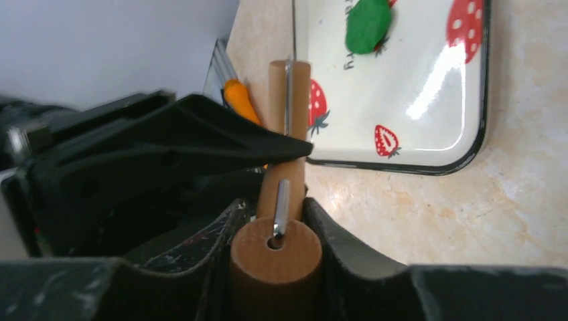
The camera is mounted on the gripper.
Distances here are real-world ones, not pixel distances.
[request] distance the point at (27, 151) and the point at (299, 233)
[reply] Approx. 97 millimeters
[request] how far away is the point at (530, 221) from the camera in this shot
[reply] Approx. 221 millimeters
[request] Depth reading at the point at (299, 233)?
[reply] Approx. 92 millimeters
